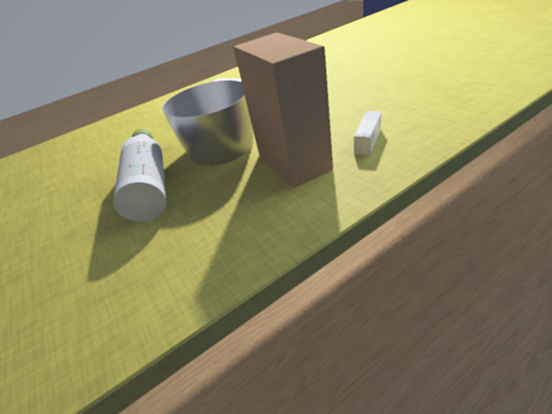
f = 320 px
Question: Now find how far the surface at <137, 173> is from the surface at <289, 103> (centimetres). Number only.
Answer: 17.7

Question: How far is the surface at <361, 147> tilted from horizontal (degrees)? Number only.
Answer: 90

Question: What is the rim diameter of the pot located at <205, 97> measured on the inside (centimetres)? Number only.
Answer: 11.2

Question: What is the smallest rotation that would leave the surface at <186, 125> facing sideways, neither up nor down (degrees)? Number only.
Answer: 3

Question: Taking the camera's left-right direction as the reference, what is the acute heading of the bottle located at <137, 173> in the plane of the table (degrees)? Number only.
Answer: 72

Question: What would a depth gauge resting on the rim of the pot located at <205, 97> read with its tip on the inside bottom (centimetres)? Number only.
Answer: 7.2

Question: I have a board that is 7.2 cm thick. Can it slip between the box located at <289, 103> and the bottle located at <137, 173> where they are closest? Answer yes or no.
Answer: Yes.

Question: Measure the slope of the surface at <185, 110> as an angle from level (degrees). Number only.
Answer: 84

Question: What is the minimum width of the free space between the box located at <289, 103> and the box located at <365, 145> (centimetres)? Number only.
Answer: 3.8

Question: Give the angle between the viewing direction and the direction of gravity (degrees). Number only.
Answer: 50

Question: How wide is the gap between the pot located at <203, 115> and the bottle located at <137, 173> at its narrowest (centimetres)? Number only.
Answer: 2.6

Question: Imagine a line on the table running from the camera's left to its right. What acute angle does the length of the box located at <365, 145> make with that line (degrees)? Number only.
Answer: 65

